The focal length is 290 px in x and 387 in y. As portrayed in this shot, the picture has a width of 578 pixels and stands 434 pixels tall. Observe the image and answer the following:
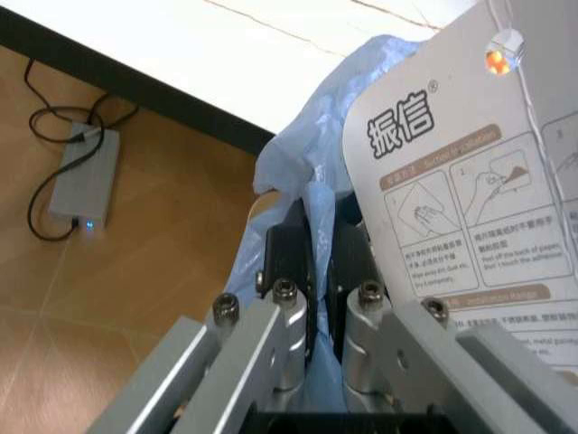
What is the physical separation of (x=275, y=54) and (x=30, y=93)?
3.532 ft

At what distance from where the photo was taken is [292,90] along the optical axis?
274 mm

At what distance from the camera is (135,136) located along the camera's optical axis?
103.9 centimetres

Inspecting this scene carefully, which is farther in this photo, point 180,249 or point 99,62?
point 180,249

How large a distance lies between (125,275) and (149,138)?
395 millimetres

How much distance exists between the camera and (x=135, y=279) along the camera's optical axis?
874mm

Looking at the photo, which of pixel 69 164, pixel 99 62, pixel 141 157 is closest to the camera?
pixel 99 62

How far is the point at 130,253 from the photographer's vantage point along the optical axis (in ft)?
2.933

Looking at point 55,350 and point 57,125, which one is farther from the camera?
point 57,125

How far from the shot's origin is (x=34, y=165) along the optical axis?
34.38 inches

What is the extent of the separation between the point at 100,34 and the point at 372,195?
223 millimetres

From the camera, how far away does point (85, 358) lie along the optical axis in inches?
29.99

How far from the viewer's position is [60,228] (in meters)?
0.839

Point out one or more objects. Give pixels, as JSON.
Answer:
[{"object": "printed card", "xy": [452, 181]}]

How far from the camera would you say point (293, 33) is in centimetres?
30.6

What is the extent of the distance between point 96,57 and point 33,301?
0.781 meters

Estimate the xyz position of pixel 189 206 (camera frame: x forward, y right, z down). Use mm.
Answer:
(1023, -344, -44)

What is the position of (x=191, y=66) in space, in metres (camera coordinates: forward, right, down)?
(0.235, -0.077, -0.095)
